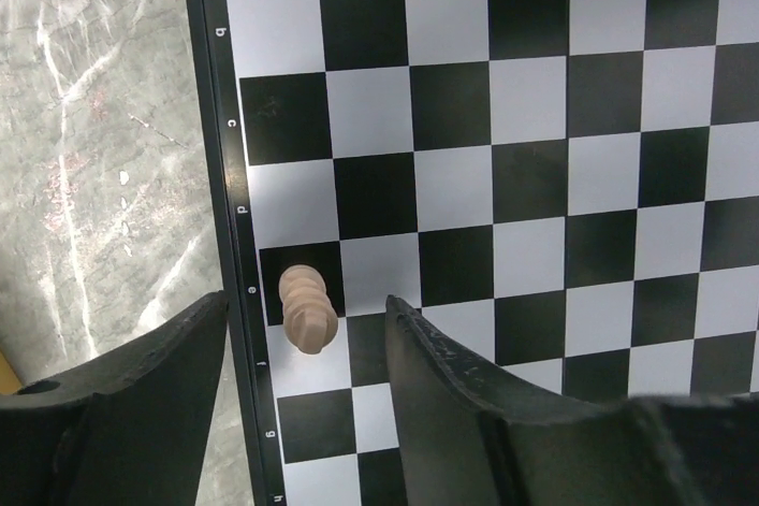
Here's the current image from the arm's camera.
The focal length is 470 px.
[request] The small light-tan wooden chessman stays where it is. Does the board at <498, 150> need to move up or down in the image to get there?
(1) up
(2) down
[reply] 2
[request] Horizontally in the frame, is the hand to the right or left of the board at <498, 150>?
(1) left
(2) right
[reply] 1
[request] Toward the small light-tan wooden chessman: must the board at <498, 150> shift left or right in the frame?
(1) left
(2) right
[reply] 1
